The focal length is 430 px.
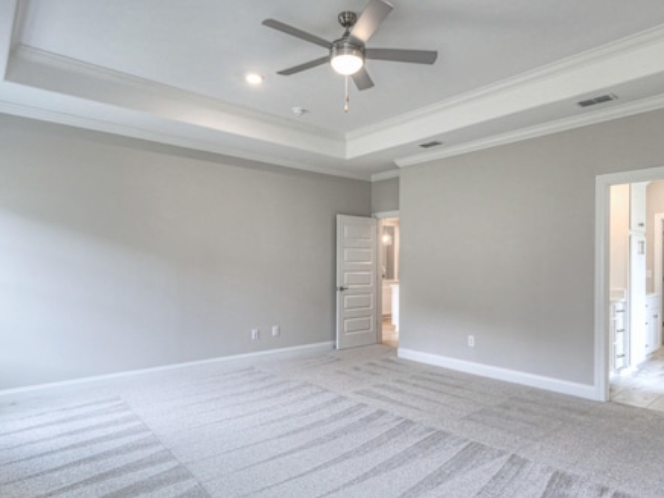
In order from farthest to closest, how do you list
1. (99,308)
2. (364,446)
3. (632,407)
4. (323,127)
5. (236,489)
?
(323,127), (99,308), (632,407), (364,446), (236,489)

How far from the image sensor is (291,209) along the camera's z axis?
6.04 metres

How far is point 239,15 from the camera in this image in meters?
3.00

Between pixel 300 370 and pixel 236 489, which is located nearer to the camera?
pixel 236 489

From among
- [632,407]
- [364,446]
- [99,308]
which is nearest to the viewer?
[364,446]

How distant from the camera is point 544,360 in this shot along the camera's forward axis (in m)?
4.36

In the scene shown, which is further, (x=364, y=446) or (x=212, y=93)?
(x=212, y=93)

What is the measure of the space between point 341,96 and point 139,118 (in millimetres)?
1988

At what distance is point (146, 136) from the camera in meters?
4.83

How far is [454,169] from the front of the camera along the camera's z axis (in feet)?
17.4

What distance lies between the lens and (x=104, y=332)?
4541 millimetres

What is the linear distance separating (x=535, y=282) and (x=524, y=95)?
6.18ft

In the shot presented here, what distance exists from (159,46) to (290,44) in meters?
1.00

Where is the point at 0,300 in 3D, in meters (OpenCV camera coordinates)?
(-3.00, 0.48, 4.05)

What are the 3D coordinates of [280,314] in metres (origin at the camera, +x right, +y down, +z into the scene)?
(-0.69, 0.90, 5.87)

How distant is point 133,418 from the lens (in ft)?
11.9

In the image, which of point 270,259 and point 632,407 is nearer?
point 632,407

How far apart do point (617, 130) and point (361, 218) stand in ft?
11.8

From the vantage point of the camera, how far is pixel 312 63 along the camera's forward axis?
2.95 meters

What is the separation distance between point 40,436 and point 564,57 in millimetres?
5020

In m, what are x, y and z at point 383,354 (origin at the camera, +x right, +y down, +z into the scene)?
(0.74, 1.52, 6.11)

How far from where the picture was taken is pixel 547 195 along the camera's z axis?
4423 millimetres

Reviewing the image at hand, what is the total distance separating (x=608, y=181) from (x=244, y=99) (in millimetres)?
3615
